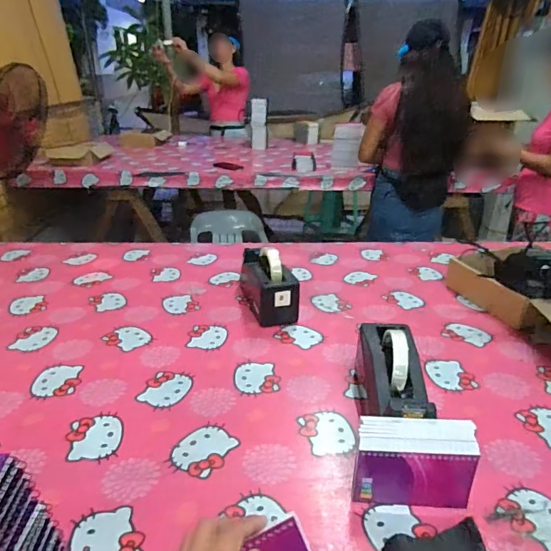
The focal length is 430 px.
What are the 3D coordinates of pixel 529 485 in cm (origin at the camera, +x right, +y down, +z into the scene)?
(31.1, 25.8, 52.8)

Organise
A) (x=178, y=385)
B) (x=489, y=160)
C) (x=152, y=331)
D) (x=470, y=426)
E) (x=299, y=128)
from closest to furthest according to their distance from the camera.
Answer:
(x=470, y=426) → (x=178, y=385) → (x=152, y=331) → (x=489, y=160) → (x=299, y=128)

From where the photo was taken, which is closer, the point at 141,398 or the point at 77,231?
the point at 141,398

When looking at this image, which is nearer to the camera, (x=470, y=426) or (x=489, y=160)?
(x=470, y=426)

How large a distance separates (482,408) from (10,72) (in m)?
1.915

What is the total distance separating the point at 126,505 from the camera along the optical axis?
494 mm

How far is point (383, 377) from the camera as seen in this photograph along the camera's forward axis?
1.932 ft

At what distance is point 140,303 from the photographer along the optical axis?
914 millimetres

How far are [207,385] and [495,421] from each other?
1.412ft

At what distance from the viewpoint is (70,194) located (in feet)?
7.107

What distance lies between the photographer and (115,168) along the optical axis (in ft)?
7.221

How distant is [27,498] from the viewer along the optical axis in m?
0.332

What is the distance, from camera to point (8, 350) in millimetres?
757

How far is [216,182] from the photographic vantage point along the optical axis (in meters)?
2.057

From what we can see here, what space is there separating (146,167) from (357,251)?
148.0 centimetres

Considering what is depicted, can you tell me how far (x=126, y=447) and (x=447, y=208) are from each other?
2.007m

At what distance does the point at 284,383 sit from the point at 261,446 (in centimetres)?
13.2

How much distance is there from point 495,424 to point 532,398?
9.8cm

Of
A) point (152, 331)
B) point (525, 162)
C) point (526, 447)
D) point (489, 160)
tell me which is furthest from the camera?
point (489, 160)

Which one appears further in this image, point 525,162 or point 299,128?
point 299,128

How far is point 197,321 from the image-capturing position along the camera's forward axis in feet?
2.797

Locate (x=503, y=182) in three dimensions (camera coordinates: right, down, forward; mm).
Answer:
(1112, -451, 2138)

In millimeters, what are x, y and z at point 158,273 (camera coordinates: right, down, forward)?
(-287, -5, 1053)
